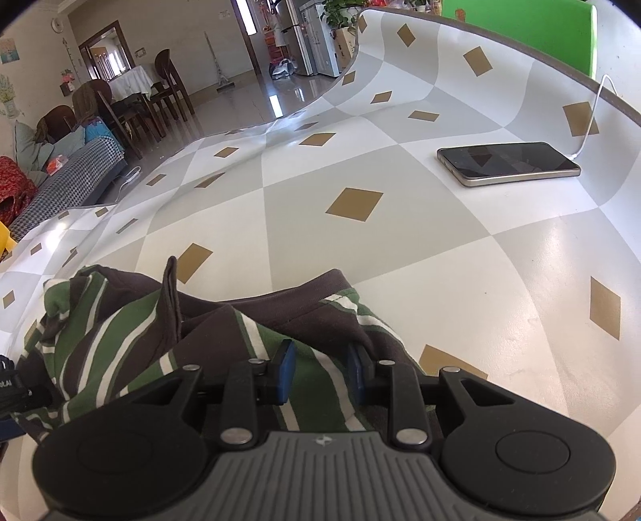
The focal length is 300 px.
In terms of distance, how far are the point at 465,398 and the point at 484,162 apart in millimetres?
272

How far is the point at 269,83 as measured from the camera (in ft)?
9.387

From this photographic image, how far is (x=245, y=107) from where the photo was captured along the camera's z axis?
2.239 m

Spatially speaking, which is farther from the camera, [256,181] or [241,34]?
[241,34]

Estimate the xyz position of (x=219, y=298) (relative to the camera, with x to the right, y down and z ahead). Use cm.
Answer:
(-8.5, 1.6, 23.5)

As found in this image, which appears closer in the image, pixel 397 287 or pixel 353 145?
pixel 397 287

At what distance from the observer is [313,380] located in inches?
5.13

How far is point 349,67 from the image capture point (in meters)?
0.660

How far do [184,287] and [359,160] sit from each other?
0.779 ft

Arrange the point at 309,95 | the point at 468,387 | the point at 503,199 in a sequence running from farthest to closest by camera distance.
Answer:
the point at 309,95 > the point at 503,199 > the point at 468,387

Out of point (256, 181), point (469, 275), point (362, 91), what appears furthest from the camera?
point (362, 91)

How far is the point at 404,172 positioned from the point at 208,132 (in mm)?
2101

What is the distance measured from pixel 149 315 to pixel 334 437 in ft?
0.529

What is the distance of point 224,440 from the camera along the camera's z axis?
0.053m

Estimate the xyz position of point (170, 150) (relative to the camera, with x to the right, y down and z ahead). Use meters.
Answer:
(-1.106, -0.937, 1.829)

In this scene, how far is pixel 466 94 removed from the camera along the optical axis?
0.385 m

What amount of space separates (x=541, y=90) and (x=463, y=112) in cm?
14.4

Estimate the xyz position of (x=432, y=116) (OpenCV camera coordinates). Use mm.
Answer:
(174, -257, 399)

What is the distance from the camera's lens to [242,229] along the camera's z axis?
29.4cm

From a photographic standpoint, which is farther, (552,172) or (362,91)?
(362,91)

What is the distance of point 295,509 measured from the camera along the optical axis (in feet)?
0.122

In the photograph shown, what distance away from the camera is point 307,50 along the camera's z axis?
2.195 m

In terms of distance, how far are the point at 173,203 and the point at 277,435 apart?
16.71 inches
